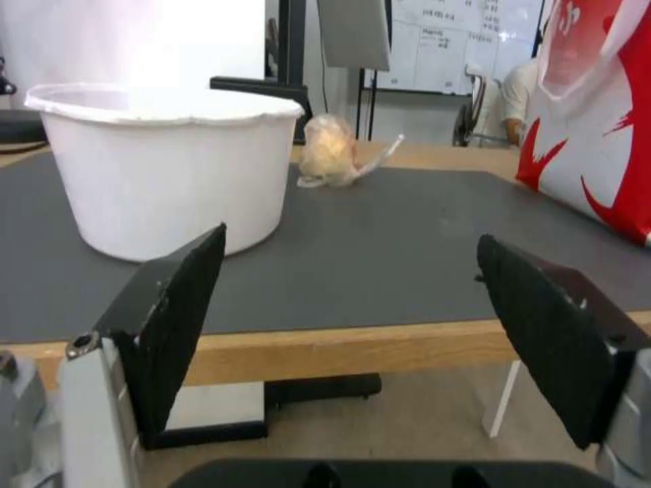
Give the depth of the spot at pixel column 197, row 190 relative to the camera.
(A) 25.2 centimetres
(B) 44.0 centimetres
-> A
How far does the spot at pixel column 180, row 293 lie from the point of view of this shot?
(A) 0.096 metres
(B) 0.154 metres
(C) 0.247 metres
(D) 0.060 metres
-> A
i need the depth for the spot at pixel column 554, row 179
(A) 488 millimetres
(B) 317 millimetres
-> A
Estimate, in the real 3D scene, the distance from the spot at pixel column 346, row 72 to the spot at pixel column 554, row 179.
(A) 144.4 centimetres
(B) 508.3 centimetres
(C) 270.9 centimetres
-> C
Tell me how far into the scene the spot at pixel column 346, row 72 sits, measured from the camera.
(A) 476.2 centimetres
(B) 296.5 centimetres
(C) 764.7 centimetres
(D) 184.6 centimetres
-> B
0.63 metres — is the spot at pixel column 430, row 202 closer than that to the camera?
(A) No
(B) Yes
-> B
